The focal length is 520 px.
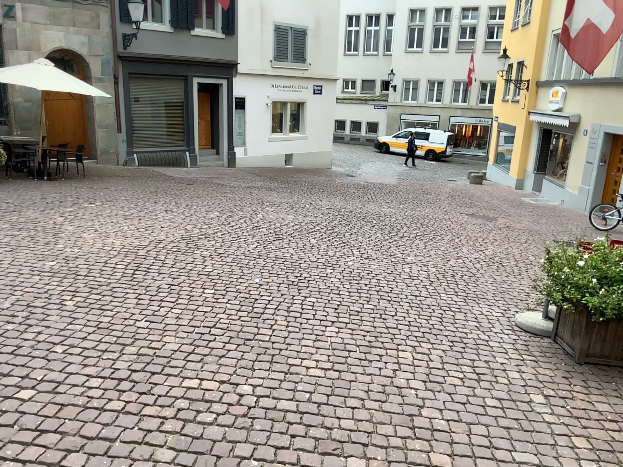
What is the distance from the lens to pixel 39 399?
105 inches

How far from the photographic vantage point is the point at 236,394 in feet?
9.49

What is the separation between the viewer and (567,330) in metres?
4.06

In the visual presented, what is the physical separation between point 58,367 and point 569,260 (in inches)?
143

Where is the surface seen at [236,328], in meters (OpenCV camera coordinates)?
(-0.52, 0.70, 3.85)

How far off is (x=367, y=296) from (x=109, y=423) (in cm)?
286

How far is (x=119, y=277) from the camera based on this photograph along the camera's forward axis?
4789 mm

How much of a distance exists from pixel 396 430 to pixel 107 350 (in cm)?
186

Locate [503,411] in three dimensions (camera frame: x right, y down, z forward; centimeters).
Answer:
(113, 102, 297)

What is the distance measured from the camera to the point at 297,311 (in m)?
4.33

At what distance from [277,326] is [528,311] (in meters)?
2.43

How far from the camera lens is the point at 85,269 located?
494 cm

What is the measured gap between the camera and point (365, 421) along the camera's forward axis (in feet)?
8.97

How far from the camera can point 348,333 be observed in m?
3.96

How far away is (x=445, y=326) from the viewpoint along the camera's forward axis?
4316mm

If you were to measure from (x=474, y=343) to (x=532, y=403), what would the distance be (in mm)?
920

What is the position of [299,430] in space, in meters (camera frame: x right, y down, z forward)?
(-0.04, 0.98, 2.59)
